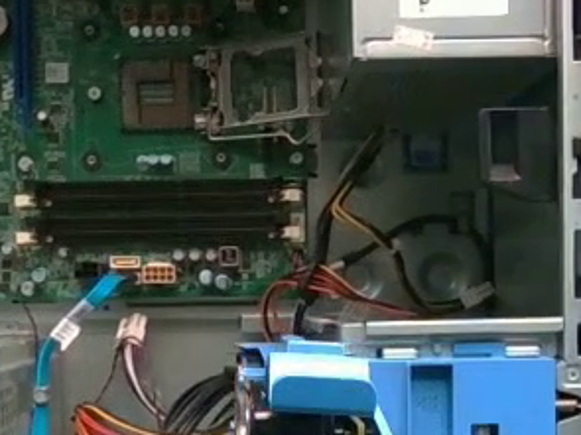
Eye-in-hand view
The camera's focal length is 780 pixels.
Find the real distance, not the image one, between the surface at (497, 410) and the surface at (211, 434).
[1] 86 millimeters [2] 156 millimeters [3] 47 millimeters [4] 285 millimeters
2
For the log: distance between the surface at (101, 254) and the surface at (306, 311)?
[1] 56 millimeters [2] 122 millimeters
2
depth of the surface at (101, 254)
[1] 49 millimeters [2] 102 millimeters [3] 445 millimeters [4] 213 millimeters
3
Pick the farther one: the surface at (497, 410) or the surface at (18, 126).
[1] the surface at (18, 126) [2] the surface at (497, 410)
1
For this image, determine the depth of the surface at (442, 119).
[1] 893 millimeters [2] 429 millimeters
2
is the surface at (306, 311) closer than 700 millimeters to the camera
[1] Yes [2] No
1
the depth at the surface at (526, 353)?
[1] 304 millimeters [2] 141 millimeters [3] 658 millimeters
1
